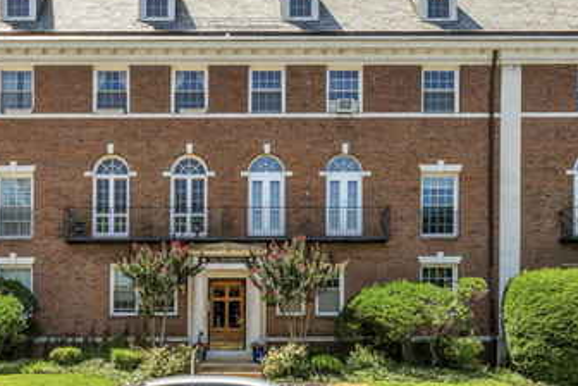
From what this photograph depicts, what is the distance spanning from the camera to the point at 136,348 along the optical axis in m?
19.4

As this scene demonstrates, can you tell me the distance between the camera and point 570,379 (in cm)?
1854

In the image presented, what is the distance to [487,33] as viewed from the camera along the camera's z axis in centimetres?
2151

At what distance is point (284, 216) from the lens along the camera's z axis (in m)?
21.3

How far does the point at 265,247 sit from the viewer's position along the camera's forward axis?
20281 mm

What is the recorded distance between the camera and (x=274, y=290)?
18909mm

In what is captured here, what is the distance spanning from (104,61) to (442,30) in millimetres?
9497

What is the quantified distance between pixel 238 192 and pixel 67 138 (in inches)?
194

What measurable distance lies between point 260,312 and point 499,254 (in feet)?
21.8

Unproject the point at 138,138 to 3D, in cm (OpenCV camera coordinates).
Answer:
(-417, -150, 2120)

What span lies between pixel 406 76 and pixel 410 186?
9.98 feet

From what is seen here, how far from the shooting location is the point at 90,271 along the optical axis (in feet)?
68.9

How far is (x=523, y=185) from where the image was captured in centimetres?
2163

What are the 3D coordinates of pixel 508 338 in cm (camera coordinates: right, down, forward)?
(547, 361, 2018)

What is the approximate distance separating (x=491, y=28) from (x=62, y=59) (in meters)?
12.1

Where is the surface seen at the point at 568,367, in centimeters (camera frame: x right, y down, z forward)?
(629, 391, 1834)

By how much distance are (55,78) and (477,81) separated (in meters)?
11.7

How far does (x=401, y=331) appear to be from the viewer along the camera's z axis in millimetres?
19532
